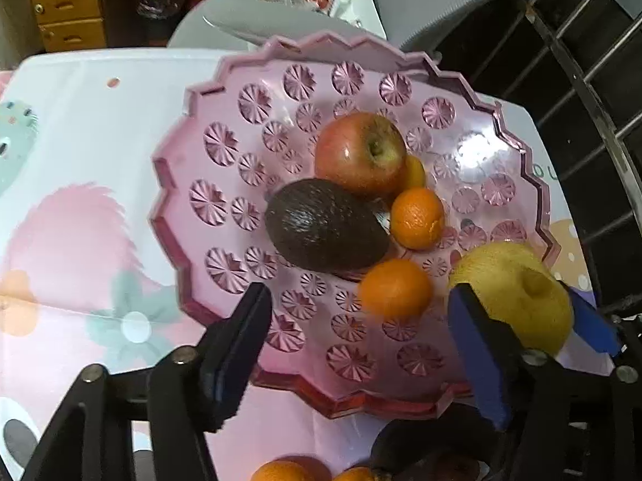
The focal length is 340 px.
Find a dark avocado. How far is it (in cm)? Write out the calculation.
Position in the image: (325, 225)
Opposite edges: (281, 188), (361, 268)
Apparent size = √((361 - 281)² + (268 - 188)²) = 113 px
Real size ≈ 6.9 cm
Depth = focal length × real size / apparent size = 340 × 6.9 / 113 = 20.8 cm
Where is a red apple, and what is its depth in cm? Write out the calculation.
Position in the image: (361, 153)
Opposite edges: (315, 149), (406, 159)
Apparent size = √((406 - 315)² + (159 - 149)²) = 92 px
Real size ≈ 6.3 cm
Depth = focal length × real size / apparent size = 340 × 6.3 / 92 = 23.3 cm
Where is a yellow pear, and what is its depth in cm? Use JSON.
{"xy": [520, 299], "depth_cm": 13.6}
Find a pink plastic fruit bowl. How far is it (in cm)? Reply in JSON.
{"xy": [226, 184], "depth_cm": 20.2}
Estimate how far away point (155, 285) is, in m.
0.19
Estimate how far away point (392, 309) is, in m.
0.20
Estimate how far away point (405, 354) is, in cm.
18.0
